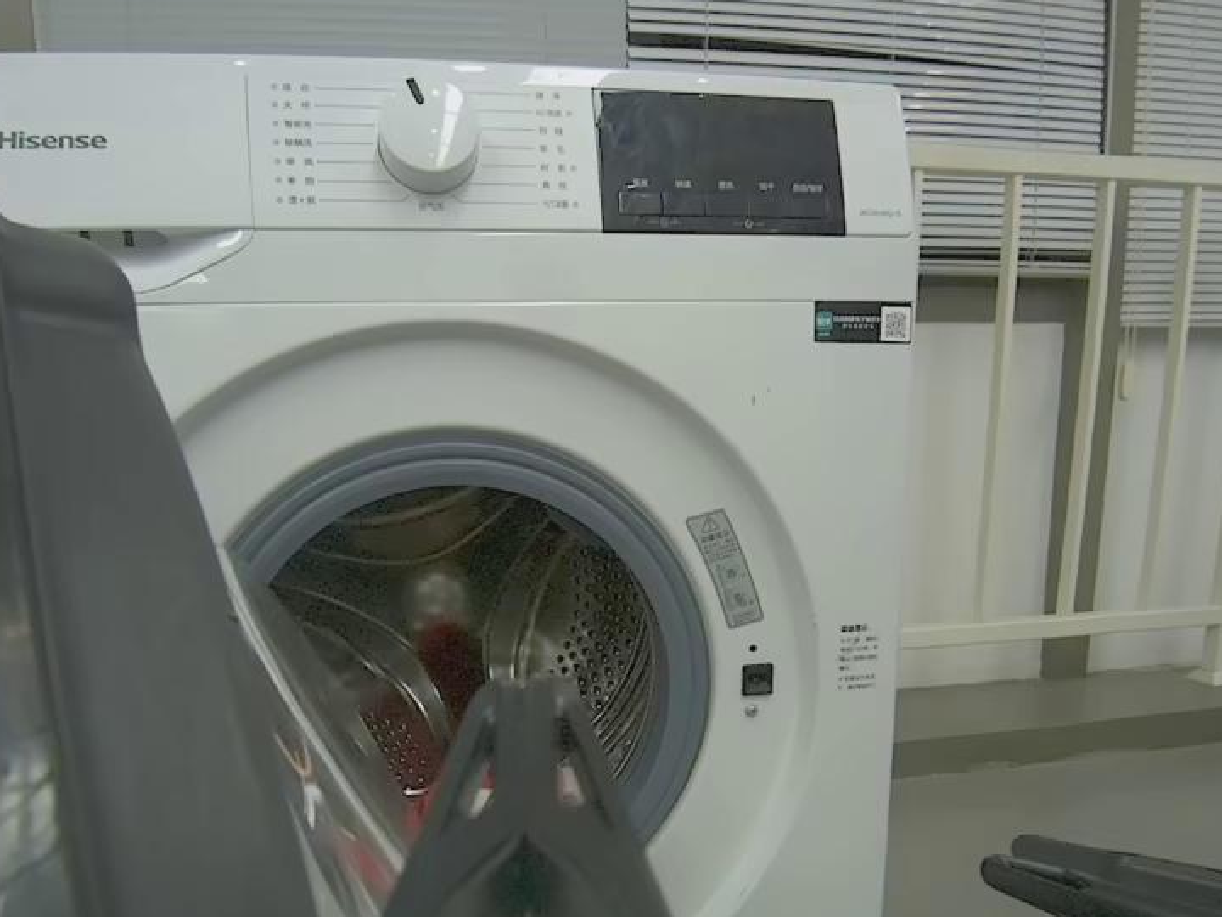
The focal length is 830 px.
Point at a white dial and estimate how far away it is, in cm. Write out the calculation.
Location: (425, 124)
Edges: (422, 192), (434, 83)
Apparent size = √((434 - 422)² + (192 - 83)²) = 110 px
Physical size ≈ 5.8 cm
Distance from the camera = focal length × physical size / apparent size = 830 × 5.8 / 110 = 43.8 cm
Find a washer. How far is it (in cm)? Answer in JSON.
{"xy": [523, 286], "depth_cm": 45.4}
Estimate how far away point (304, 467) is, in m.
0.457
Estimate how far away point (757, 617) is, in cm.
52.2
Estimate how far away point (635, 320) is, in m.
0.465
